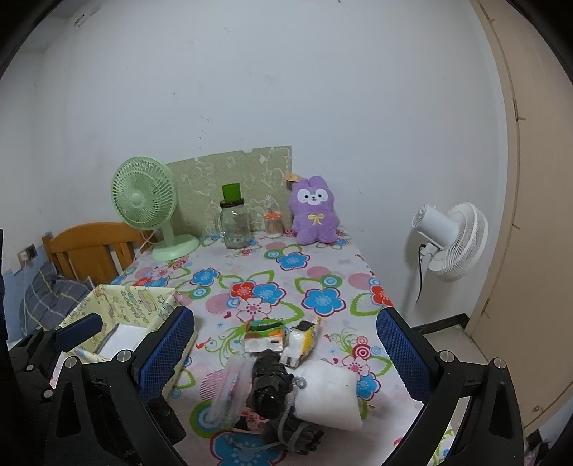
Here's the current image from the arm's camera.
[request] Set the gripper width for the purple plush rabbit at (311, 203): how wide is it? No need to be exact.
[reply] 12 cm, roughly.
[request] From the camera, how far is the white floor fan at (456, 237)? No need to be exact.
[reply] Estimated at 55 cm.
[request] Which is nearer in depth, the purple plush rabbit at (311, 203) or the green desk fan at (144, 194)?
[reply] Looks like the green desk fan.
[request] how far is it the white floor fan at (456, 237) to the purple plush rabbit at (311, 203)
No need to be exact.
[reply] About 49 cm apart.
